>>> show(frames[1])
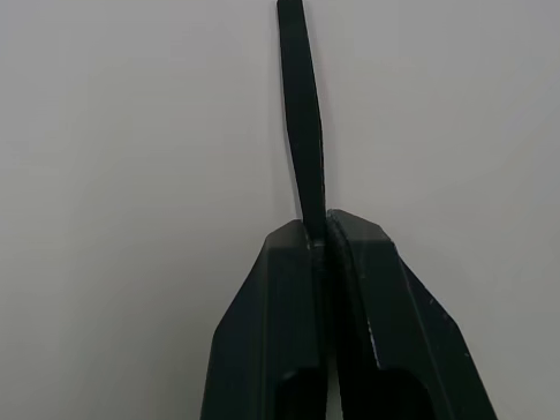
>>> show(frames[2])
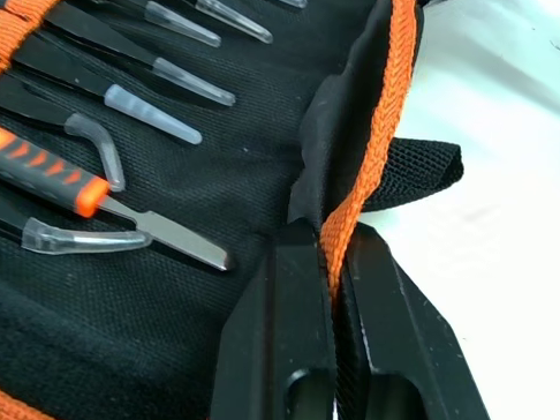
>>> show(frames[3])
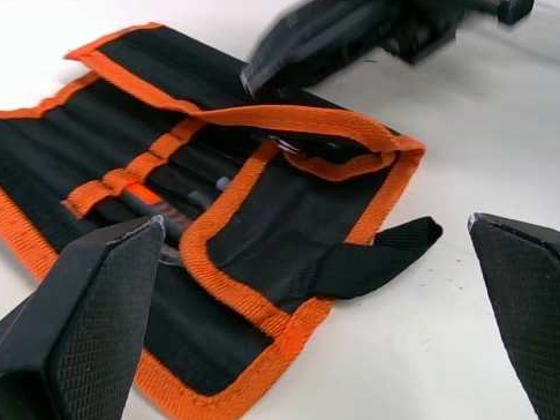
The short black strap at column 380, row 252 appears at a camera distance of 168 millimetres.
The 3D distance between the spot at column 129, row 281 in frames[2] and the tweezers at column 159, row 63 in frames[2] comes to 67 millimetres.
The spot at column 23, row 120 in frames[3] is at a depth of 197 millimetres.
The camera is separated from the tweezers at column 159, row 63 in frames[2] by 129 millimetres.
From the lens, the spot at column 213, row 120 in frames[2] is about 125 millimetres away.
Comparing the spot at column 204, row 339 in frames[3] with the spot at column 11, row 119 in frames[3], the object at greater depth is the spot at column 11, row 119 in frames[3].
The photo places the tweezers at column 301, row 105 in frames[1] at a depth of 110 millimetres.
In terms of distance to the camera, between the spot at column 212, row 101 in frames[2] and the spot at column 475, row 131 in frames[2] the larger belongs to the spot at column 475, row 131 in frames[2].
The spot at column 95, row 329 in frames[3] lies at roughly 68 millimetres from the camera.
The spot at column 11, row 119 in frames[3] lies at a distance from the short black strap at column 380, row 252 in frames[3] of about 167 millimetres.
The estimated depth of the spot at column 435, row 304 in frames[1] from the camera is 67 millimetres.
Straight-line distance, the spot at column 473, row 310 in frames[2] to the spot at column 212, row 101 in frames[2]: 94 millimetres.
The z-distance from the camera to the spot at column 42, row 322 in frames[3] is 61 millimetres.
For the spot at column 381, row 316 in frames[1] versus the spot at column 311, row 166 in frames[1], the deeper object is the spot at column 311, row 166 in frames[1].
